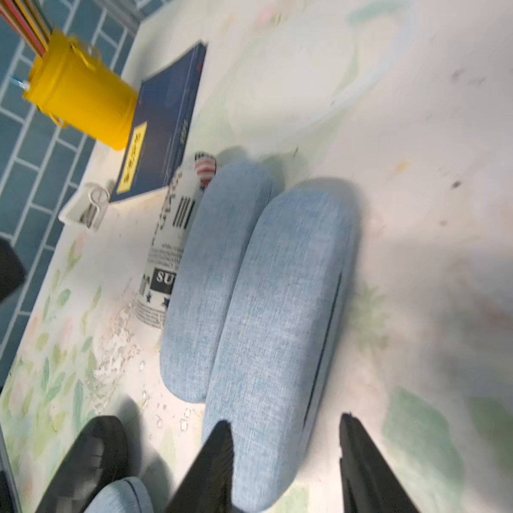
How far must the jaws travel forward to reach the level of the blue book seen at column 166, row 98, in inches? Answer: 13.9 in.
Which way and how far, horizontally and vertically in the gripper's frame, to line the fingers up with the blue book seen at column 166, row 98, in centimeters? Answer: Left: 15.4 cm, up: 10.1 cm.
